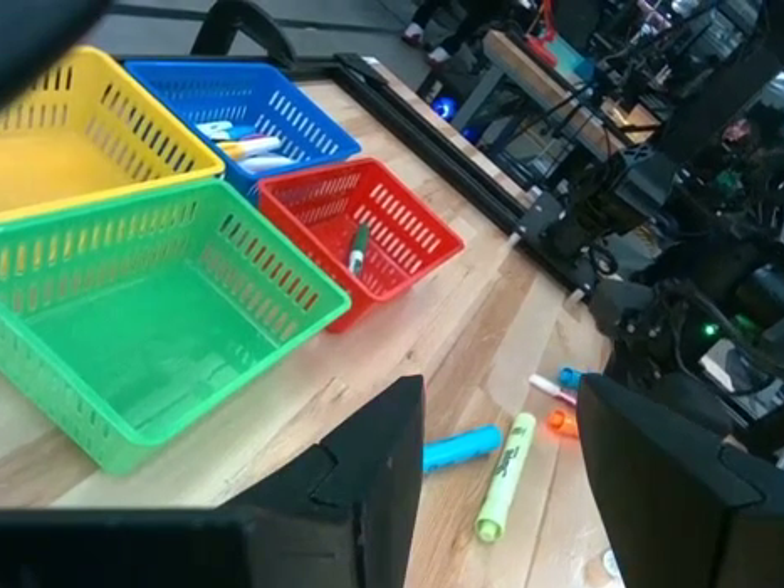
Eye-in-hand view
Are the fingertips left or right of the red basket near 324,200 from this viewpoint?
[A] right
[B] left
A

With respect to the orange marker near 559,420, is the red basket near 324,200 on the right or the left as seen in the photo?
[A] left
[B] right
A

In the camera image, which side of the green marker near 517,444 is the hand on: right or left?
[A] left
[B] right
A

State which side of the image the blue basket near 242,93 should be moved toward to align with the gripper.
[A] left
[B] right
B

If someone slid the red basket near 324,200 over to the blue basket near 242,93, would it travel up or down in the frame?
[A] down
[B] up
B

